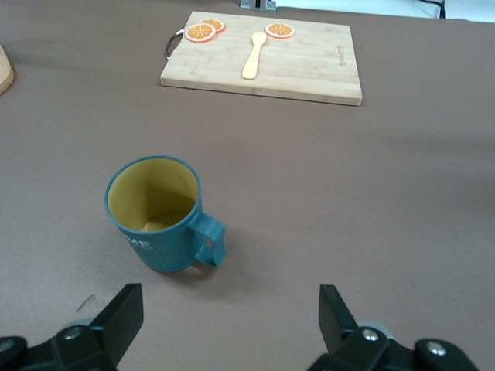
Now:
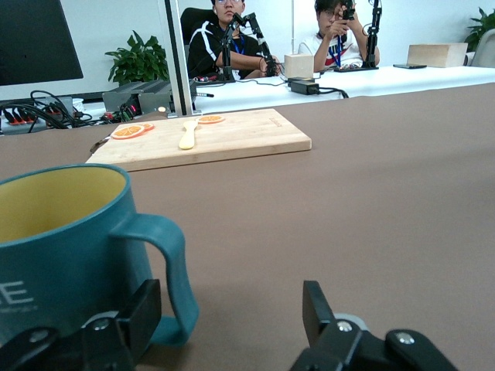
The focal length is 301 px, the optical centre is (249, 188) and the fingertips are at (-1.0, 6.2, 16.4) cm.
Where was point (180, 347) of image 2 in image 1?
[212, 267]
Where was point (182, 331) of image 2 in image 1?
[214, 263]
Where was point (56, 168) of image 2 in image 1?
[153, 157]
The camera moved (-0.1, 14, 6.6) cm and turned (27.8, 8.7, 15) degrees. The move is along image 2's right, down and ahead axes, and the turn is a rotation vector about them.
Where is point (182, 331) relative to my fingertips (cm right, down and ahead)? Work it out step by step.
Same point in image 1: (214, 263)
Lens distortion: small
Corrected for the turn = (214, 263) rotated by (-27.8, -8.7, -15) degrees = (199, 479)
Shift in y = 479 − 331 = 148 px
Pixels from centre = 479 − 188 = 291 px
Depth = (focal length × move down − pixels from centre × move ahead) / shift = (301 × 14 − 291 × 6.6) / 148 = (4214 − 1920.6) / 148 = 2293.4 / 148 = 15.5 cm
Right of the camera = (x − centre x) × depth / focal length = (182 − 249) × 15.5 / 301 = -3.5 cm
Down from the camera = (y − centre y) × depth / focal length = (331 − 188) × 15.5 / 301 = 7.4 cm
Offset = (right, down, depth) − fingertips = (-3.5, 7.4, 15.5) − (-1.0, 6.2, 16.4) = (-2.5, 1.2, -0.9) cm
Between the fingers? maybe
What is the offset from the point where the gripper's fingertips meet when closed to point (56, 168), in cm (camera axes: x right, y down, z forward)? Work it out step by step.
Same point in image 1: (153, 157)
Lens distortion: small
Corrected for the turn = (153, 157) rotated by (-27.8, -8.7, -15) degrees = (102, 350)
Shift in y = 350 − 168 = 182 px
Pixels from centre = 350 − 188 = 162 px
Depth = (focal length × move down − pixels from centre × move ahead) / shift = (301 × 14 − 162 × 6.6) / 182 = (4214 − 1069.2) / 182 = 3144.8 / 182 = 17.3 cm
Right of the camera ≈ -11.3 cm
Down from the camera ≈ -1.2 cm
Offset = (right, down, depth) − fingertips = (-11.3, -1.2, 17.3) − (-1.0, 6.2, 16.4) = (-10.3, -7.4, 0.9) cm
Between the fingers? no
